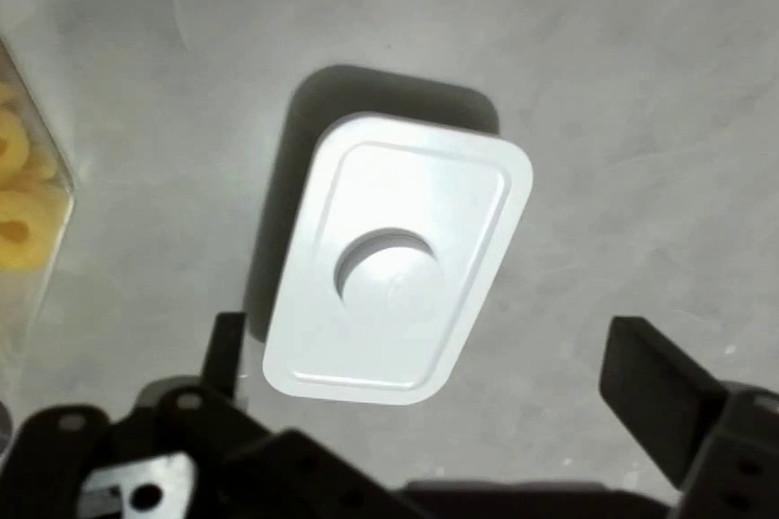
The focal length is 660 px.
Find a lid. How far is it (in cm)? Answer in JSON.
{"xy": [418, 186], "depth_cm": 30.1}
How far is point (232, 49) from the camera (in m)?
0.291
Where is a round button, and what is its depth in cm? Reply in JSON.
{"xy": [390, 278], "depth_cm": 31.6}
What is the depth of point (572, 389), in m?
0.429
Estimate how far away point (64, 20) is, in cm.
27.6
